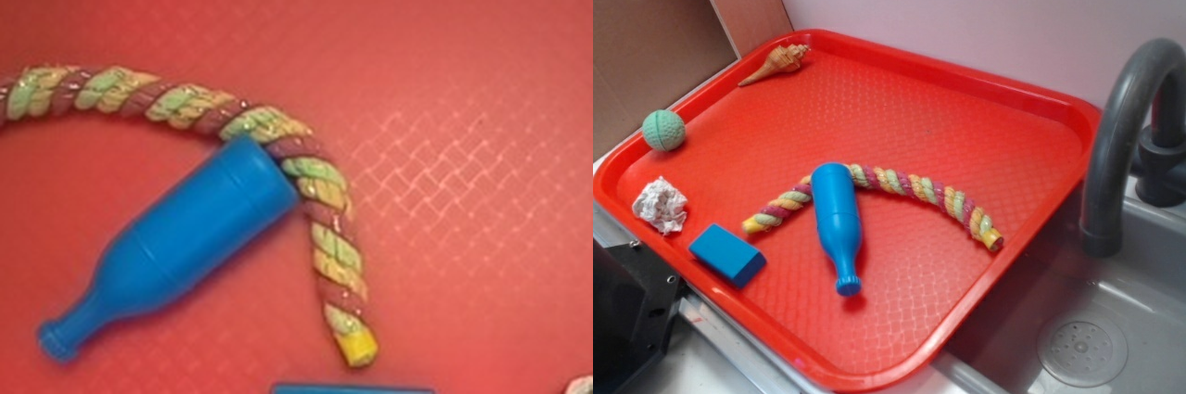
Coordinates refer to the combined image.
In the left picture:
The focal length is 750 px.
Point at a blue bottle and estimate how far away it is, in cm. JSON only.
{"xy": [172, 245], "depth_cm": 26.4}
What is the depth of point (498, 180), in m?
0.30
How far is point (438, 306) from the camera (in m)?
0.29
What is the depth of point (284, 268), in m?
0.29
